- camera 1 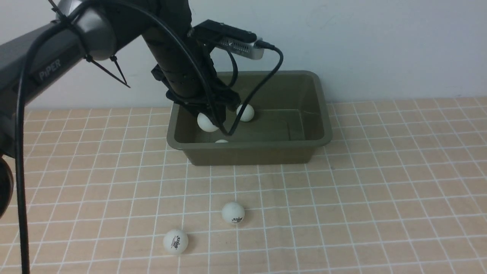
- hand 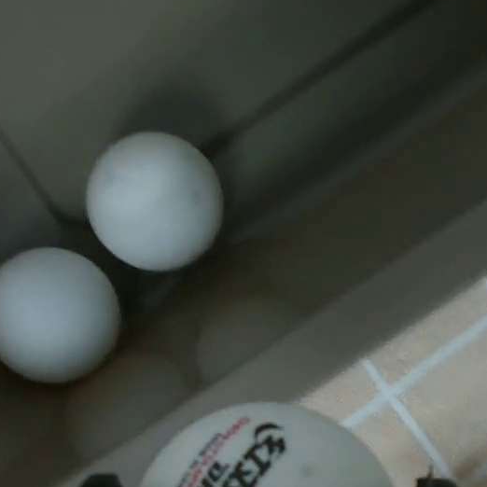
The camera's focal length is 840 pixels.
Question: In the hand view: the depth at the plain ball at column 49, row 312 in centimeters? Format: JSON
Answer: {"answer_cm": 23.9}

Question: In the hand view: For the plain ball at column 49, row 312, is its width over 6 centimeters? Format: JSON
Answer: {"answer": false}

